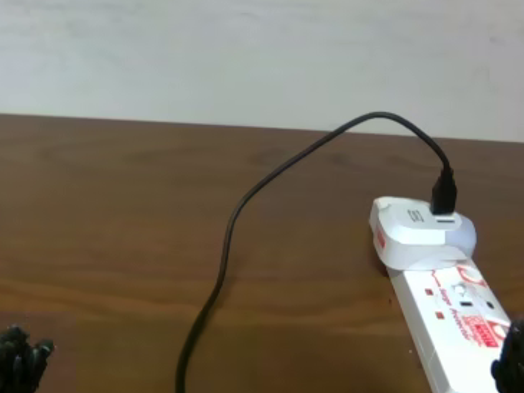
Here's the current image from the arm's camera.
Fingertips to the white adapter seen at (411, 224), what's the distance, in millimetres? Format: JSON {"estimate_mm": 270}
